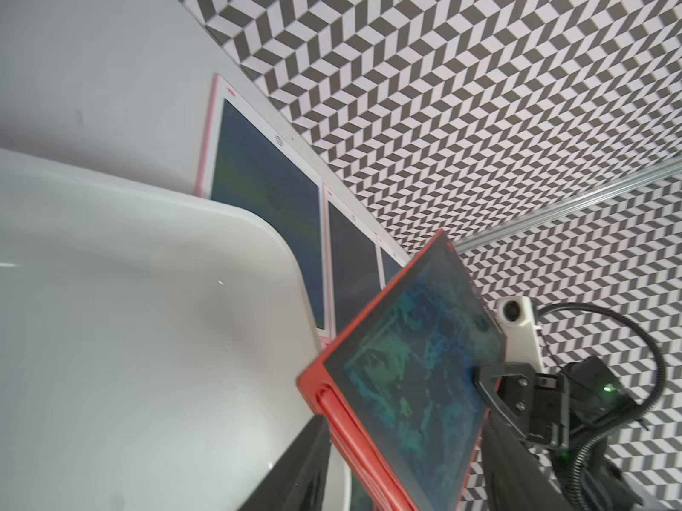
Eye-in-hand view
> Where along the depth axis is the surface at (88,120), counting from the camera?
Close to 9.8 in.
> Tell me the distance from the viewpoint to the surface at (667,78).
It's roughly 16.9 in from the lens.
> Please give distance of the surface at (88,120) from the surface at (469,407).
My estimate is 14.2 in.
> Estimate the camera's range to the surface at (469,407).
That's 8.3 in.
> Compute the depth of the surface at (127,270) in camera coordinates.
Somewhere near 8.7 in.
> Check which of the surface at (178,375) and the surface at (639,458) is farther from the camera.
It's the surface at (639,458).
